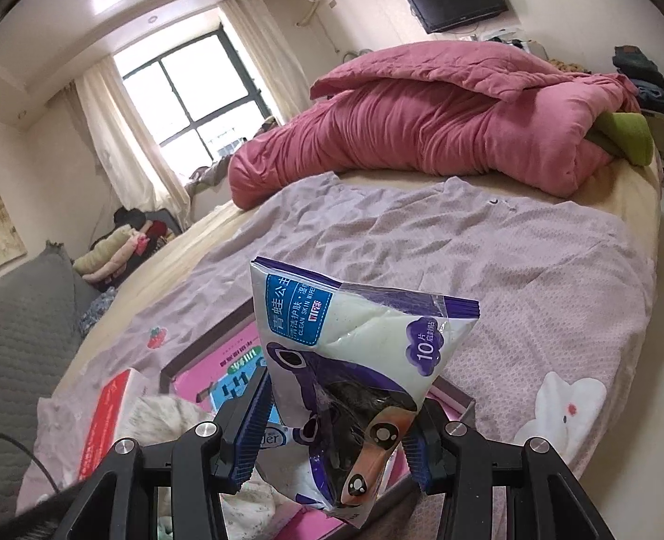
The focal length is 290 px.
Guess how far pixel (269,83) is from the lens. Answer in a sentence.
As far as I can tell, pixel (269,83) is 8.3 feet from the camera.
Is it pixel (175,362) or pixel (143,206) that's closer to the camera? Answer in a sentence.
Of pixel (175,362) and pixel (143,206), the shallower in depth is pixel (175,362).
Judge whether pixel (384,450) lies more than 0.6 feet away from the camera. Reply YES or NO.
NO
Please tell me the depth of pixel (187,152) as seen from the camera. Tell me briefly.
The picture puts pixel (187,152) at a depth of 9.9 feet.
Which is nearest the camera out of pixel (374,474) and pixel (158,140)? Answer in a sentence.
Between pixel (374,474) and pixel (158,140), the lens is nearest to pixel (374,474).
